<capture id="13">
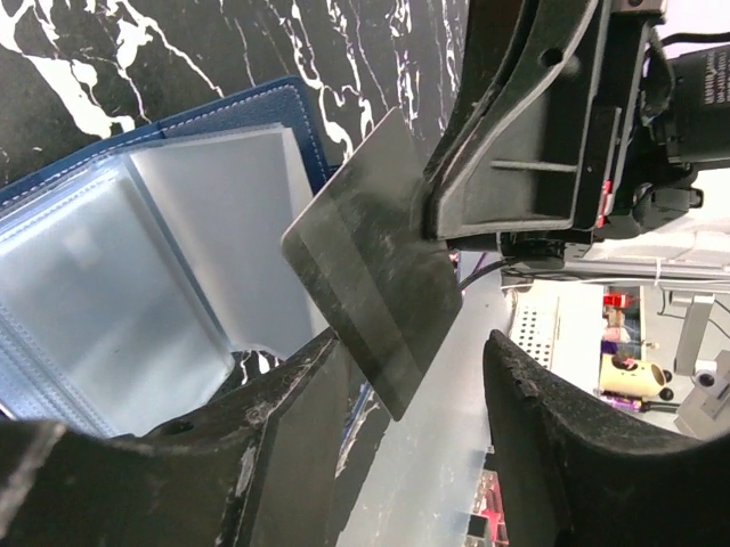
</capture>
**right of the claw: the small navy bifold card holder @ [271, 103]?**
no

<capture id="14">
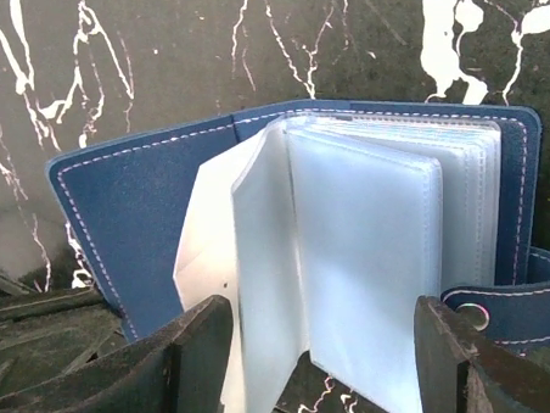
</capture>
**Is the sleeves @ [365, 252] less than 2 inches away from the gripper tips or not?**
yes

